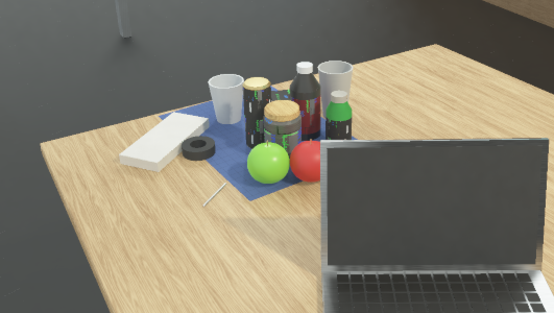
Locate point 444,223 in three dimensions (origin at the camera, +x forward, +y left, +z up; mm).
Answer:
(864, -231, -92)

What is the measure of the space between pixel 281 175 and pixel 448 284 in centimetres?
34.8

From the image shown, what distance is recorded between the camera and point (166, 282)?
2.946ft

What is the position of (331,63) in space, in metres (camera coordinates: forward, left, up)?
(1.305, -0.114, 0.197)

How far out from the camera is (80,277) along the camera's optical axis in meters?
2.09

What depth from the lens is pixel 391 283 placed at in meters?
0.86

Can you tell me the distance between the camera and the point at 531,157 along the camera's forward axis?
838mm

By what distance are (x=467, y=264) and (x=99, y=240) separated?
1.817ft

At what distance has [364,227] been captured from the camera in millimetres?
871

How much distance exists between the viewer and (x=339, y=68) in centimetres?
130.8

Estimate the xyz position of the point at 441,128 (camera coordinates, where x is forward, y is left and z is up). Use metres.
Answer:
(1.264, -0.334, 0.057)

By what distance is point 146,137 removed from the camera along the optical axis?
1.23 metres

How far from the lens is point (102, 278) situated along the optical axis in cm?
91.0

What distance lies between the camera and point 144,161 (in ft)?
3.79

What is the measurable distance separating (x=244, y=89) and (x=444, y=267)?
0.49 meters
